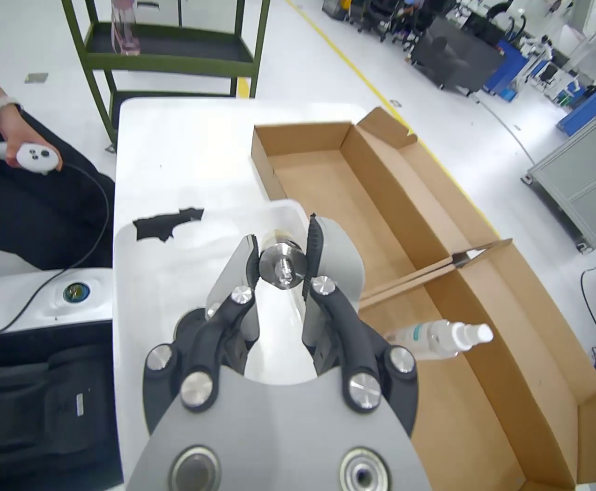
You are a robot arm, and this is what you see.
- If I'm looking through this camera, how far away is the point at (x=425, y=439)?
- 274 mm
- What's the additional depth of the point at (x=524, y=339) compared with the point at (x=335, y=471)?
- 288 mm
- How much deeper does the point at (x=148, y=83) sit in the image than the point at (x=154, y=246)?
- 1108 mm
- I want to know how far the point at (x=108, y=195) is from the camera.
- 505 mm
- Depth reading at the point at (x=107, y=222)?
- 517 mm
